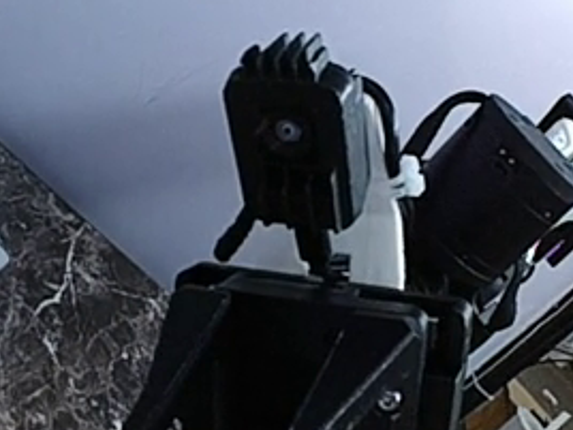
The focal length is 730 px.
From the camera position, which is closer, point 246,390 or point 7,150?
point 246,390

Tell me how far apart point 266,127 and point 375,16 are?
617 millimetres

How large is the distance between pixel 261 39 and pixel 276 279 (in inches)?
23.23

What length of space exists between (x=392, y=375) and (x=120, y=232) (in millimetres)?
721

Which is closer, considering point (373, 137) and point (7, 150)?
point (373, 137)

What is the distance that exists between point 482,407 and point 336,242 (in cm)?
81.7

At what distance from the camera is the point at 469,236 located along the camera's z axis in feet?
0.918

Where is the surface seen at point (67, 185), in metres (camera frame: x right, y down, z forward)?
(-0.265, -0.035, 0.862)

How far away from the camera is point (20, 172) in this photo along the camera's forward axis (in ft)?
2.492

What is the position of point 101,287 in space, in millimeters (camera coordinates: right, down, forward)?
(-188, 76, 733)

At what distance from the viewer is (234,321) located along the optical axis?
0.228 meters

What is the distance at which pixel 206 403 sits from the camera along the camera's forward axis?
0.223 meters

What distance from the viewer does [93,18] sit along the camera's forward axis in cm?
79.2

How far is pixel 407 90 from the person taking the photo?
814 millimetres

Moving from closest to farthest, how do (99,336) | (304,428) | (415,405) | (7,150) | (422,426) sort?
(304,428) < (415,405) < (422,426) < (99,336) < (7,150)

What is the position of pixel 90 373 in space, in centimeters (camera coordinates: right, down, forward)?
(-16.9, 14.1, 62.1)

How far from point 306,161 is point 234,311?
53mm

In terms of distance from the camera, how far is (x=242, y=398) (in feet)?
0.773

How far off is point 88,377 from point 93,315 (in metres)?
0.085

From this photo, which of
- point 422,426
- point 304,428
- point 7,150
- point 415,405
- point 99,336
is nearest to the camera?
point 304,428

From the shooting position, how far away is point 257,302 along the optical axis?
0.228 m

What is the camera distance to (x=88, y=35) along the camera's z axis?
2.623 feet

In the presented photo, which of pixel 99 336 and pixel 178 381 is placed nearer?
pixel 178 381
